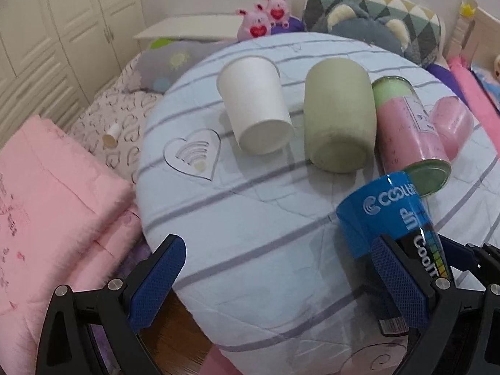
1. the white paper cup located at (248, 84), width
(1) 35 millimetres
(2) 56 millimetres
2
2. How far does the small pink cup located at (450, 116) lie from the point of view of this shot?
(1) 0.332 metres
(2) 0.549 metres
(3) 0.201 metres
3
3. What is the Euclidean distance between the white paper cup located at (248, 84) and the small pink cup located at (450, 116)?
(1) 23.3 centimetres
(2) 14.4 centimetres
1
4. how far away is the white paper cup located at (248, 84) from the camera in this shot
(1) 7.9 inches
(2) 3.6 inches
1
